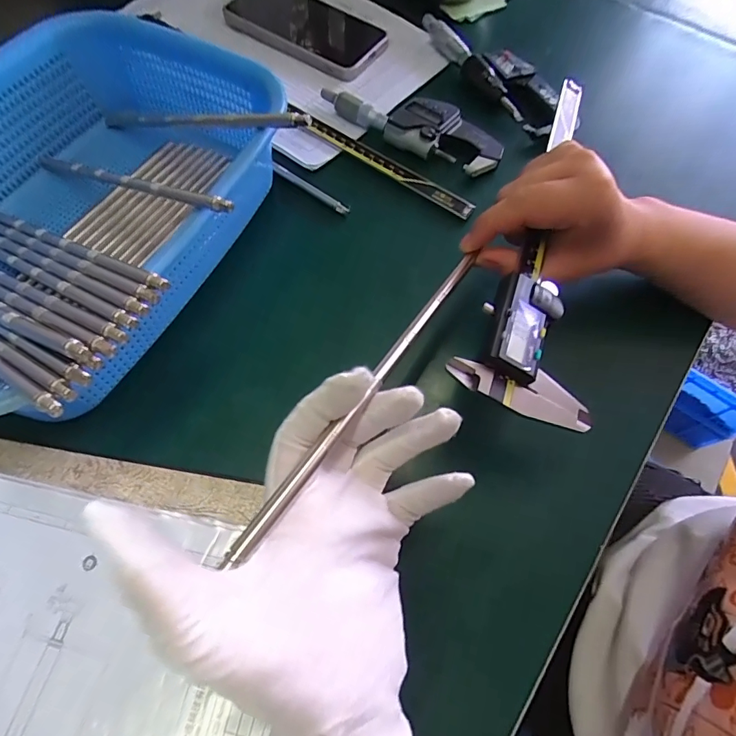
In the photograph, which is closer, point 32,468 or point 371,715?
point 371,715

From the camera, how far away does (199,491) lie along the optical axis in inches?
10.47

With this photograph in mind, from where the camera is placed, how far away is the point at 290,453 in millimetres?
190

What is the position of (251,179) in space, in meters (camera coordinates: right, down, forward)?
(-0.090, -0.146, 0.351)

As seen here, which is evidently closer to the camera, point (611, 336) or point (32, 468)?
point (32, 468)

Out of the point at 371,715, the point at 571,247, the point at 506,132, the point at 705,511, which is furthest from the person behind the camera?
the point at 506,132

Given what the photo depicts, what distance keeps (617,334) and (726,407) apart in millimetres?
748

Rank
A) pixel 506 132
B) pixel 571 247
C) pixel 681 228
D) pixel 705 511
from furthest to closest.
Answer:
pixel 506 132
pixel 705 511
pixel 681 228
pixel 571 247

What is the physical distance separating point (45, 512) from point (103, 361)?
96mm

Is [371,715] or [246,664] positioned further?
[371,715]

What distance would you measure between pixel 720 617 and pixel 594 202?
214mm

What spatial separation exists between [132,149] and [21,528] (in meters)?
0.30

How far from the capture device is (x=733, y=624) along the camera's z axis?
0.21m

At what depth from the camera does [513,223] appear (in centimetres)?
25.2

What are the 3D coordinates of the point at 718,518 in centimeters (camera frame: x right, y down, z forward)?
(24.7, 10.6, 32.1)

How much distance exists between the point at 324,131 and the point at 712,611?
0.41m

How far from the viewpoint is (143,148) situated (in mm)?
377

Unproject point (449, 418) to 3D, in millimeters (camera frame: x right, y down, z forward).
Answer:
(36, 23, 205)

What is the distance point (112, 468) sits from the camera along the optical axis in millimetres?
270

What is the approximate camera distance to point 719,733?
179 mm

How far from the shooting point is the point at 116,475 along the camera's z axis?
0.881 ft

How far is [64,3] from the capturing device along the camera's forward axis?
1.873 feet

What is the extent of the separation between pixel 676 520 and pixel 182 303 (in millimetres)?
402
